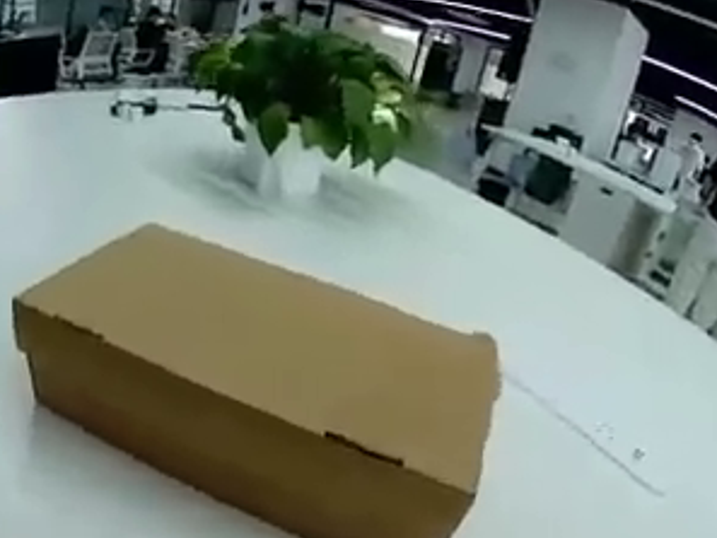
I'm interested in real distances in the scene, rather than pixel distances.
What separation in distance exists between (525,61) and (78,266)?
5.811 meters

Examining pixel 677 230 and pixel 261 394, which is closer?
pixel 261 394

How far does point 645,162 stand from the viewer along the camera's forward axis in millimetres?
4758

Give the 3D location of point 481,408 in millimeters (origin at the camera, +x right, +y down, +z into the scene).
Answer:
(72, 79, 281)

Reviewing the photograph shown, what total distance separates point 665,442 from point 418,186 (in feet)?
2.532

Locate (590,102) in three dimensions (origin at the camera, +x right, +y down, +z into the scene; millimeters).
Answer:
(2472, -1868, 4889)

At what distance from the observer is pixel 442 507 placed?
0.744 feet

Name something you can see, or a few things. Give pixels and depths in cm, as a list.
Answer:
- plant (310,100): 72.7 cm
- box (261,389): 25.2 cm

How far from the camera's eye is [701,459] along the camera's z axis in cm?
44.8

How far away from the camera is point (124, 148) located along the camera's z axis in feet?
3.084

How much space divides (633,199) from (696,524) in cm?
282.0

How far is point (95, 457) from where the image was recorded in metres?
0.283

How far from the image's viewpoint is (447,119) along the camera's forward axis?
5558 mm

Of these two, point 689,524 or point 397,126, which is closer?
point 689,524

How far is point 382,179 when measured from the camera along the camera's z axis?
1.086 meters

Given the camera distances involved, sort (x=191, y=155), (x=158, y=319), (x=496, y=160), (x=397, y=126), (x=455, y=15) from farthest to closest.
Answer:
1. (x=455, y=15)
2. (x=496, y=160)
3. (x=191, y=155)
4. (x=397, y=126)
5. (x=158, y=319)

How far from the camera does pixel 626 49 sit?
4727 millimetres

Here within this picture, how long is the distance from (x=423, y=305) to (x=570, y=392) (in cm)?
19.7
